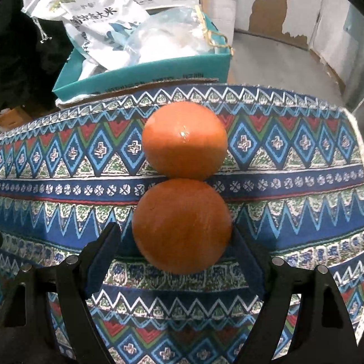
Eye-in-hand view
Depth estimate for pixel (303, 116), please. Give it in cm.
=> 15.0 cm
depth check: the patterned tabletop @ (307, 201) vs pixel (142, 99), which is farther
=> pixel (142, 99)
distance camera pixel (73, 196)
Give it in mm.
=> 158 mm
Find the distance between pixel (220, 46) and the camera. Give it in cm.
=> 22.2 cm
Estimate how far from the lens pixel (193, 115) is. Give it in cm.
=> 10.3 cm
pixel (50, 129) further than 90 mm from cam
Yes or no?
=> yes
